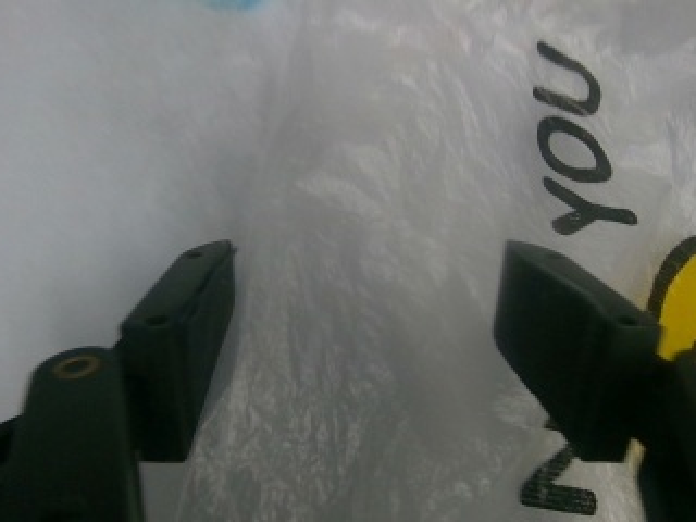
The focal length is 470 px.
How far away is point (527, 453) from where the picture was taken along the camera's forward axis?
0.113 meters

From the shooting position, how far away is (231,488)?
0.294 ft

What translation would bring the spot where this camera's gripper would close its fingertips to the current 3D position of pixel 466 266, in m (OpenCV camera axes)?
(0.028, -0.005, 0.018)

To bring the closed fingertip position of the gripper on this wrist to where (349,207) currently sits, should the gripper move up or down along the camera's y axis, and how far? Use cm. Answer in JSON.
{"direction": "up", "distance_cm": 2.0}

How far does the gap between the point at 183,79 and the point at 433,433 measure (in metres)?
0.110

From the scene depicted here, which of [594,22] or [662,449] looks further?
[594,22]

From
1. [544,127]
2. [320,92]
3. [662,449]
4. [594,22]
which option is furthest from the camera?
[594,22]

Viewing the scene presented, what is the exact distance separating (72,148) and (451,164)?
10.2cm

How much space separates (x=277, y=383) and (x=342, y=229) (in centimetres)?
4.1

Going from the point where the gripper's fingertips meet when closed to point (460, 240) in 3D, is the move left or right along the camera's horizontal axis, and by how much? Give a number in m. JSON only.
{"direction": "right", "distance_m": 0.027}

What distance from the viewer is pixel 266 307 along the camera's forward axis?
0.105 metres

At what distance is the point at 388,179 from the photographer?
5.15 inches

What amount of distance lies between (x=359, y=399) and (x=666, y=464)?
0.055m

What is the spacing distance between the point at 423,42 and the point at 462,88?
0.020m

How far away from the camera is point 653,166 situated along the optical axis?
183 mm

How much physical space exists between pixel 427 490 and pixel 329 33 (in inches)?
5.16

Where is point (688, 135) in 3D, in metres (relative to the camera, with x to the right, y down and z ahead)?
(0.136, -0.050, 0.193)

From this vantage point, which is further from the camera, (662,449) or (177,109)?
(177,109)

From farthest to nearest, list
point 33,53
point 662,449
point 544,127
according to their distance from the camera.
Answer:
point 544,127, point 33,53, point 662,449

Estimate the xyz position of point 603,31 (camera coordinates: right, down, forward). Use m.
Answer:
(0.102, -0.092, 0.192)

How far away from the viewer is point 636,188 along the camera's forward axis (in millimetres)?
177

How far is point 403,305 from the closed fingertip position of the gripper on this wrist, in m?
0.011

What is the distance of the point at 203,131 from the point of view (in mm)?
124

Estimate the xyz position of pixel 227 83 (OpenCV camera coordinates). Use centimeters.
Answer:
(-3.4, -4.9, 13.0)

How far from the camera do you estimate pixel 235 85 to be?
0.430 ft

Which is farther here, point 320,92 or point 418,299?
point 320,92

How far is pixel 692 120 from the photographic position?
0.645 ft
